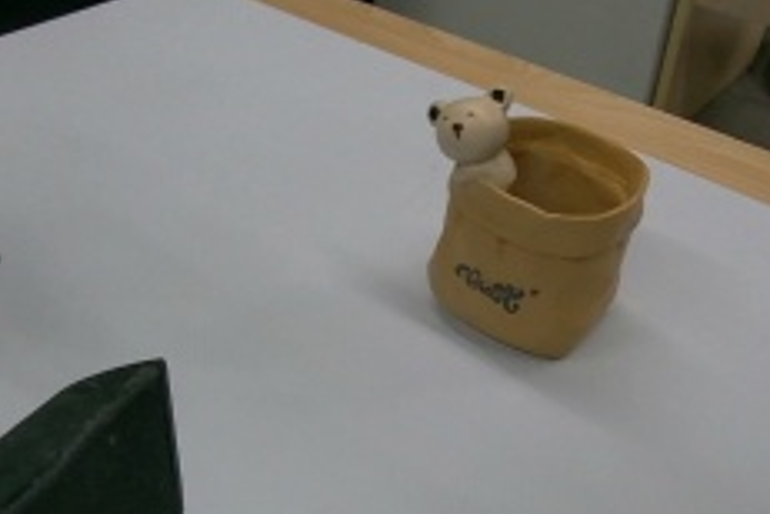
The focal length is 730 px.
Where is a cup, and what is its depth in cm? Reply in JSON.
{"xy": [541, 245], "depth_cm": 27.3}
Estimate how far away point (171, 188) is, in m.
0.401
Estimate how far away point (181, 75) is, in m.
0.496
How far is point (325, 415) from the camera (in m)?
0.292
